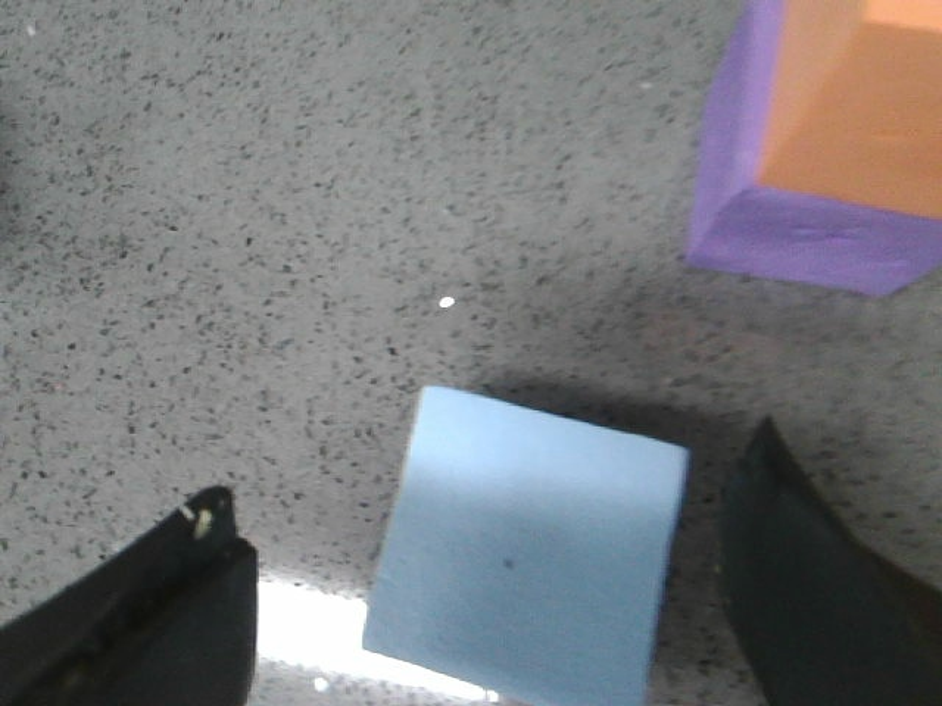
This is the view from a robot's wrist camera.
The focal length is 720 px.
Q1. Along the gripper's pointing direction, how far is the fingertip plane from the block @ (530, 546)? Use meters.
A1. 0.031

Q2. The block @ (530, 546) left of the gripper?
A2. Nope

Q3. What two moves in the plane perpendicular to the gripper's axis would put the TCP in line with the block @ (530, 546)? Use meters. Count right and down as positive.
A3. (0.010, 0.025)

